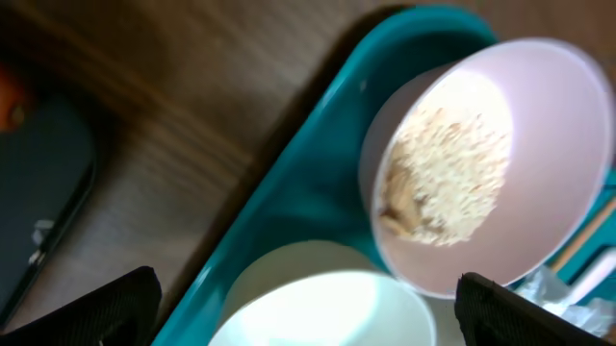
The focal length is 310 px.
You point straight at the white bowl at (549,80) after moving 0.109 m right and 0.049 m up.
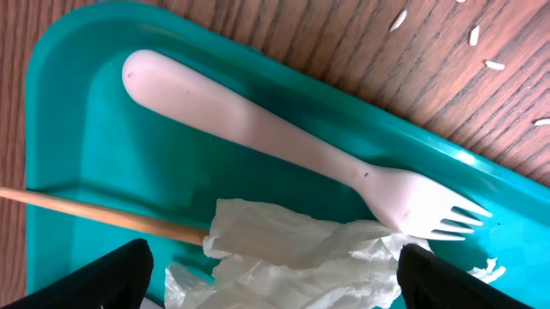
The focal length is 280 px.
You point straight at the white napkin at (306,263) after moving 0.013 m right and 0.013 m down.
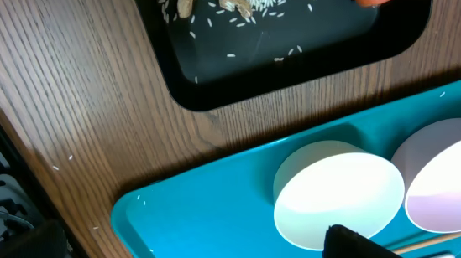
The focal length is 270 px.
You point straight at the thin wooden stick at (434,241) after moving 0.309 m right and 0.201 m down.
